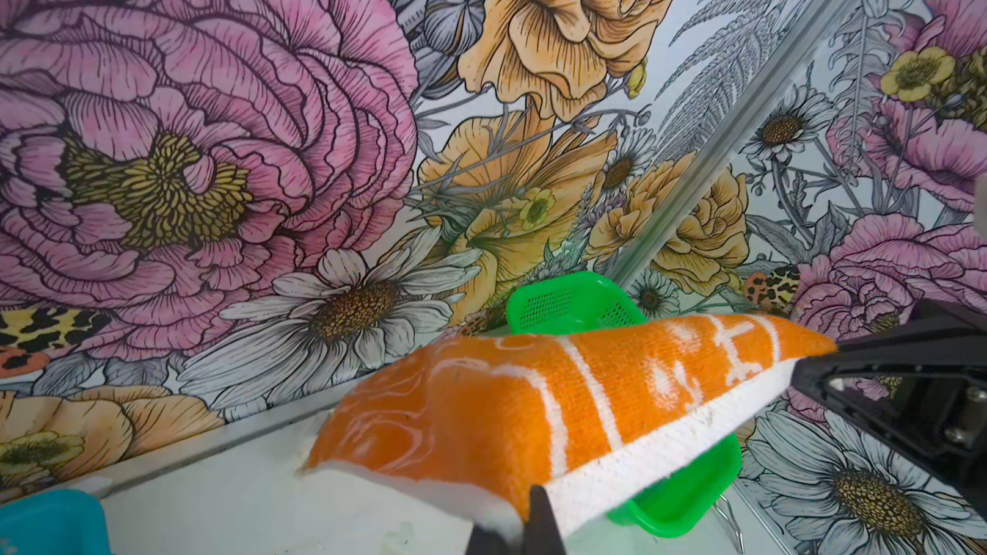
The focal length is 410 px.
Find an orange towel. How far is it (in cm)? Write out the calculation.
Pixel: (580, 414)
Edge pixels: (564, 336), (581, 524)
Apparent span = sqrt((581 - 564)^2 + (524 - 336)^2) = 189 px
Real span ≈ 5.1 cm
Depth = focal length * real span / apparent span = 410 * 5.1 / 189 = 11.1 cm
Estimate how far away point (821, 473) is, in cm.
67.3
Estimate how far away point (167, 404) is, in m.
0.414
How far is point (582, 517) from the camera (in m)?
0.103
